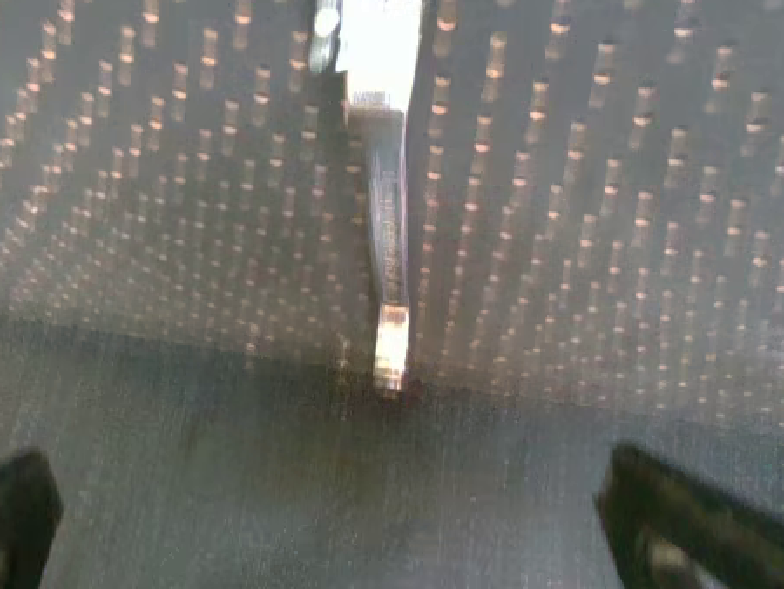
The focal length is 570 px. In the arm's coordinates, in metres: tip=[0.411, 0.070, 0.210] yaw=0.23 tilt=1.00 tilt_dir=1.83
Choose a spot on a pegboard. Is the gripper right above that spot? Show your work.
Pegboard: at (84, 171)
Spot straight below the gripper: (356, 566)
Error right in the picture: about -0.099 m
Error up in the picture: about 0.123 m
Picture right, in the arm's axes = (cos(yaw), sin(yaw)) = (cos(0.23), sin(0.23)) = (0.974, 0.228)
Picture up, in the arm's axes = (-sin(yaw), cos(yaw)) = (-0.228, 0.974)
Move = error right * picture right + error up * picture up = -0.099 * (0.974, 0.228) + 0.123 * (-0.228, 0.974) = (-0.124, 0.097) m
Goal = tip + move = (0.411, 0.070) + (-0.124, 0.097) = (0.287, 0.167) m
Length of the move = sqrt((-0.124)^2 + 0.097^2) = 0.157 m
Lined up (within 0.02 m)? 0.157 >= 0.02, so no
